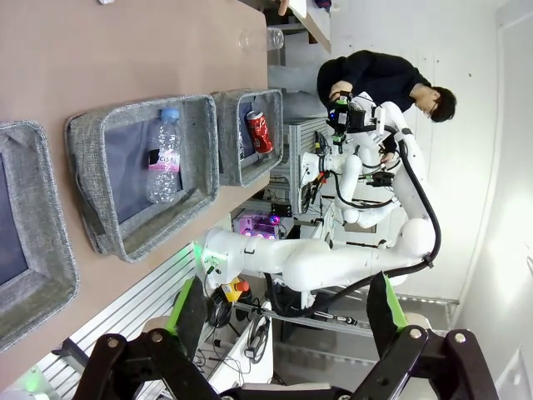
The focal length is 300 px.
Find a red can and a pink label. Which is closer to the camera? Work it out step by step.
Red can: pixel (263, 145), depth ≈ 88.9 cm
Pink label: pixel (167, 162), depth ≈ 49.9 cm
Depths: 49.9 < 88.9
Closer to the camera: pink label
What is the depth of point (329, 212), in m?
2.565
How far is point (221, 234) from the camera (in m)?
0.990
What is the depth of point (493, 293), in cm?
257.0
